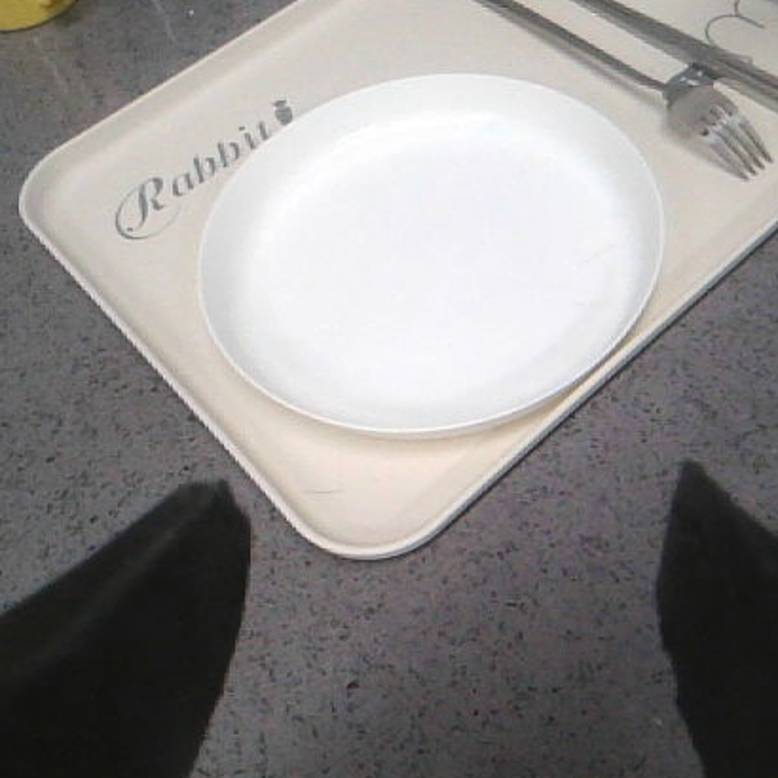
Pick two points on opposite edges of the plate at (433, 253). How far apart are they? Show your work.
Real size ≈ 18.0 cm
Edge pixels: (202, 255), (661, 255)
Size in the image = 661 - 202 = 459 px
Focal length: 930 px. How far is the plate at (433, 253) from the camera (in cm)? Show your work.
Distance = focal length · real size / size in the image = 930 · 18.0 / 459 = 36.5 cm
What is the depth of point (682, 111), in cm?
39.7
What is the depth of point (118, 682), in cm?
8.5
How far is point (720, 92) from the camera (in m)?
0.421
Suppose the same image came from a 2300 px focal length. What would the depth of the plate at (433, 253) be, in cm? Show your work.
Distance = focal length · real size / size in the image = 2300 · 18.0 / 459 = 90.2 cm
